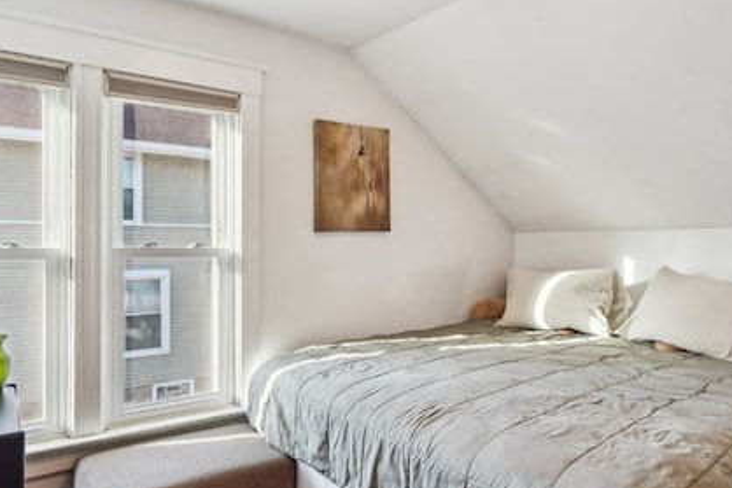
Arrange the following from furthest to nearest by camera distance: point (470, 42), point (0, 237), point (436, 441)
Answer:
point (470, 42) → point (0, 237) → point (436, 441)

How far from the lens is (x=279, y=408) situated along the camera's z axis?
7.04 ft

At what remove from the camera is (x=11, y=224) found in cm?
209

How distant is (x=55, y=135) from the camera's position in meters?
2.16

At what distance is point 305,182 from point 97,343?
4.13 ft

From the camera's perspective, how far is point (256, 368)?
2.58 meters

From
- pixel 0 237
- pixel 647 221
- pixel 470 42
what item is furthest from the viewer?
pixel 647 221

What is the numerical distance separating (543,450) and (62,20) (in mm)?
2320

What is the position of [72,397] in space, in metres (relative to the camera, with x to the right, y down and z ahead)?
(-1.19, 0.63, 2.13)

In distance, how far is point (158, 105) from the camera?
2353 mm

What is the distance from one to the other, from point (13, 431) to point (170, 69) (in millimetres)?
1619

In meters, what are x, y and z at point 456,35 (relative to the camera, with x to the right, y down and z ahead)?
(0.44, -1.01, 2.53)

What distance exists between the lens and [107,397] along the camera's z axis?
2.26 meters

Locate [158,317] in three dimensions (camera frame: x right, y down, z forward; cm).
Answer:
(-96, 34, 241)

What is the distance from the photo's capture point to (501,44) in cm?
244

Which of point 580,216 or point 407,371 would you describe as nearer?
point 407,371

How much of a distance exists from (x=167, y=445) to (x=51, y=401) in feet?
1.71

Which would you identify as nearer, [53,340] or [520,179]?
[53,340]

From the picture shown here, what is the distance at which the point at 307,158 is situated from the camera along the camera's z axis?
9.21 ft

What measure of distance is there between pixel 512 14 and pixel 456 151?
1127 mm

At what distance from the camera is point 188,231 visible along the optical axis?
2488 mm

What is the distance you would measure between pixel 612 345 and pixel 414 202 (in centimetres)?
137

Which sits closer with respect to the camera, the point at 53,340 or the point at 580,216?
the point at 53,340
